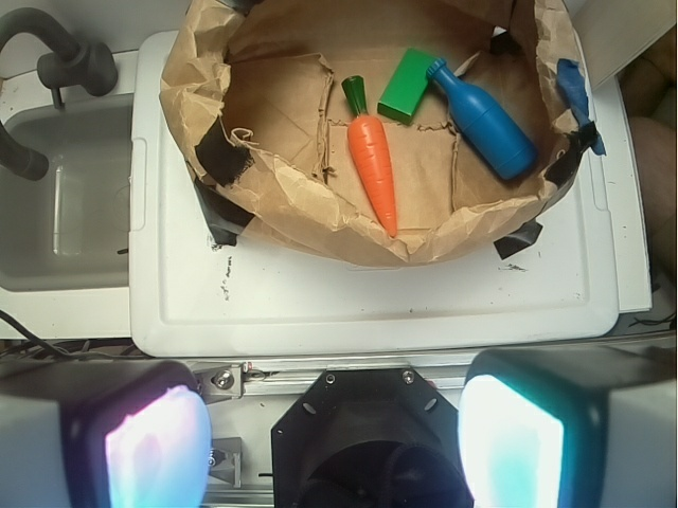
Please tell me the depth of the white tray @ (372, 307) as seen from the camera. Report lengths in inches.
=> 11.2in.
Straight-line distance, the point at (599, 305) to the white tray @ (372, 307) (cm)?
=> 19.3cm.
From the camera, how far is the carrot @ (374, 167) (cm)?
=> 27.2cm.
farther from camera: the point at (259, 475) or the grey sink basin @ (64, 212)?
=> The grey sink basin @ (64, 212).
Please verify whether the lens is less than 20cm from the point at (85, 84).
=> No.
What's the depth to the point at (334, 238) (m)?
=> 0.177m.
